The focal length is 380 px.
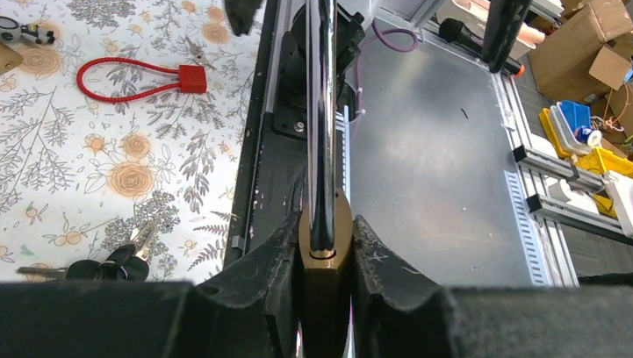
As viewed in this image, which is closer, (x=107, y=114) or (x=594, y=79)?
(x=107, y=114)

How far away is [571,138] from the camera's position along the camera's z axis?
2.395 meters

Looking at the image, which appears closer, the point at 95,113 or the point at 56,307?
the point at 56,307

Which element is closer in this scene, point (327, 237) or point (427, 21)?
point (327, 237)

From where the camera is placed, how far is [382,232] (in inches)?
19.99

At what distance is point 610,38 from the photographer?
2418 millimetres

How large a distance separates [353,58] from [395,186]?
199 millimetres

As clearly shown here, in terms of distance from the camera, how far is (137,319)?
34 millimetres

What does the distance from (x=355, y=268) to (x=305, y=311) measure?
0.018 meters

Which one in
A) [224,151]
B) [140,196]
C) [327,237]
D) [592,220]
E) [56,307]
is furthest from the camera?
[592,220]

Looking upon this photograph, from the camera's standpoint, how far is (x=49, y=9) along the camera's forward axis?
0.451m

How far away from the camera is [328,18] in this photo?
0.319 feet

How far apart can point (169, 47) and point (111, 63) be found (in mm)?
78

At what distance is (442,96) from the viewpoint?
2.369 ft

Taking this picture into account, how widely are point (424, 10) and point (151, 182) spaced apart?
0.644 metres

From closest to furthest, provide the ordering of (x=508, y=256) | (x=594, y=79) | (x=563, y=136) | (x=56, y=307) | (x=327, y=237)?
(x=56, y=307)
(x=327, y=237)
(x=508, y=256)
(x=563, y=136)
(x=594, y=79)

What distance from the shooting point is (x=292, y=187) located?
480 millimetres

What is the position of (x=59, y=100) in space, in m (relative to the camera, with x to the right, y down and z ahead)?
(-0.273, -0.084, 0.407)

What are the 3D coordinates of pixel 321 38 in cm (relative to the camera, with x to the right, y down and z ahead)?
(0.1, -3.6, 9.7)

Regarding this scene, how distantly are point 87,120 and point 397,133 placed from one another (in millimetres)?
429

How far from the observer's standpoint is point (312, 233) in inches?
3.90

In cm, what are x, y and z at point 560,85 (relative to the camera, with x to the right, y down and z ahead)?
(183.3, -70.2, 273.2)
